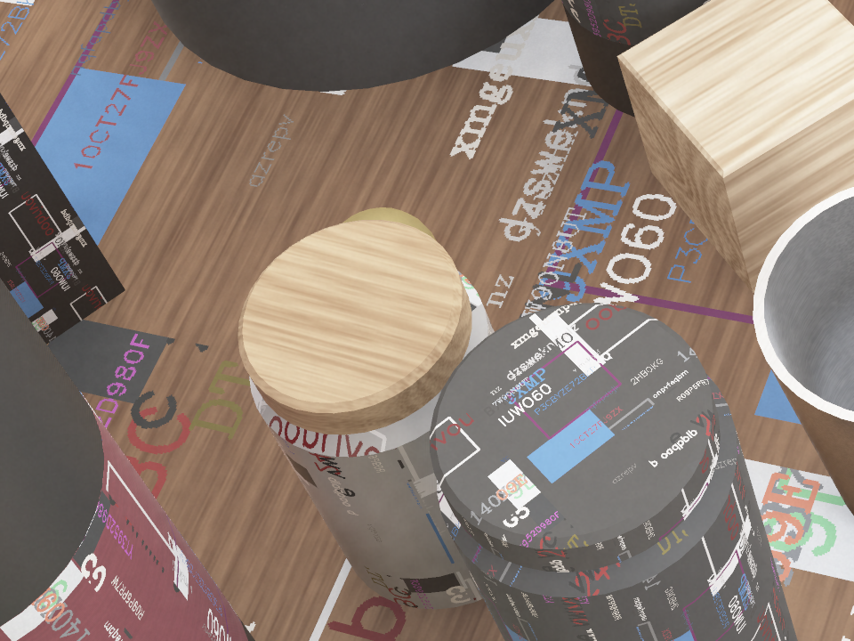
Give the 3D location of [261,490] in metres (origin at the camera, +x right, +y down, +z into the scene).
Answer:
(-0.054, 0.055, 0.745)

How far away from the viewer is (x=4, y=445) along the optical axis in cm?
52.3

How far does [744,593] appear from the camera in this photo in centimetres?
57.5

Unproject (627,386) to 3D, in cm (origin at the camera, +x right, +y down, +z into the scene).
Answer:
(4.8, 1.6, 54.6)

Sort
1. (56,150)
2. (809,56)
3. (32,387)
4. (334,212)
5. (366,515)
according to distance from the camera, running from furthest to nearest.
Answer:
1. (56,150)
2. (334,212)
3. (809,56)
4. (366,515)
5. (32,387)

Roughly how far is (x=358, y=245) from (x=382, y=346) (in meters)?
0.036

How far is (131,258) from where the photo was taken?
2.679 ft

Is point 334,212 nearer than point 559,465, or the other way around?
point 559,465

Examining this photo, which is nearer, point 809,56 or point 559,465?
point 559,465

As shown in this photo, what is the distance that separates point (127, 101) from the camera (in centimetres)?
86.1

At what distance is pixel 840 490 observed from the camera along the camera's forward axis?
669 mm

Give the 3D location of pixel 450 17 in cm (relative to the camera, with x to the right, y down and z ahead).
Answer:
(0.8, -10.7, 81.0)

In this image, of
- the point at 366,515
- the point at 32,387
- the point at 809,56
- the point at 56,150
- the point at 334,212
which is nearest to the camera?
the point at 32,387

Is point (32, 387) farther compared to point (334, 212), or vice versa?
point (334, 212)

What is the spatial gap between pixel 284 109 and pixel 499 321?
134 millimetres

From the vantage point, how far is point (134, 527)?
1.917 feet

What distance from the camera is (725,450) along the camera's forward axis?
0.550 m

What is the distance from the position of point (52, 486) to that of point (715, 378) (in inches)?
10.05

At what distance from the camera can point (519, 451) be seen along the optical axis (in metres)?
0.544

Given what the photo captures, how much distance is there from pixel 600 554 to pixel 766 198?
0.682ft

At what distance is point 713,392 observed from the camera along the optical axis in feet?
1.840

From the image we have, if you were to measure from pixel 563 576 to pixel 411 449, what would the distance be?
3.77 inches

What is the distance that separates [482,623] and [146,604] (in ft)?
0.453
